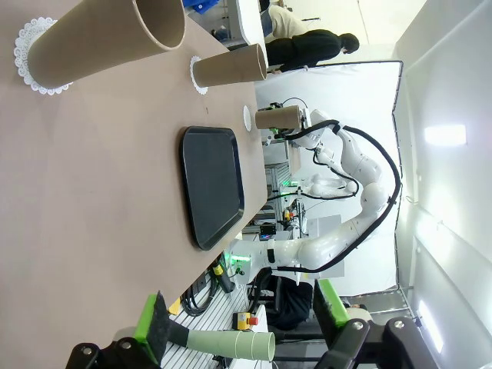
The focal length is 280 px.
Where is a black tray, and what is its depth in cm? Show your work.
Location: (211, 167)
Opposite edges: (205, 127), (220, 238)
Size in pixels = sqrt((220 - 205)**2 + (238 - 127)**2) = 112 px
Real size ~ 26.1 cm
Depth = focal length * real size / size in pixels = 280 * 26.1 / 112 = 65.2 cm
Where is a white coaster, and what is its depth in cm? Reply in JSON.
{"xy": [36, 27], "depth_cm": 20.4}
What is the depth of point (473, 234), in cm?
198.6
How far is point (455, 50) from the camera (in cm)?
189.7
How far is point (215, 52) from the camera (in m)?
0.731
